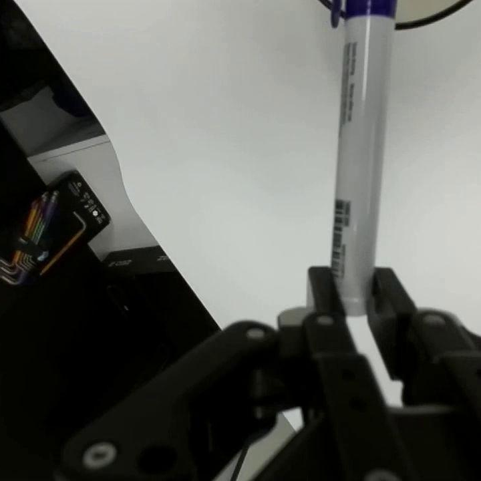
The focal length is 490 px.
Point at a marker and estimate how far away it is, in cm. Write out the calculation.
Position in the image: (357, 212)
Edge pixels: (338, 156), (382, 158)
Size in pixels = √((382 − 338)² + (158 − 156)²) = 44 px
Actual size ≈ 1.4 cm
Distance = focal length × actual size / size in pixels = 490 × 1.4 / 44 = 15.6 cm
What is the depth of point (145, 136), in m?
0.42
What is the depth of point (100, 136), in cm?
68.7
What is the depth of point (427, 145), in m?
0.34
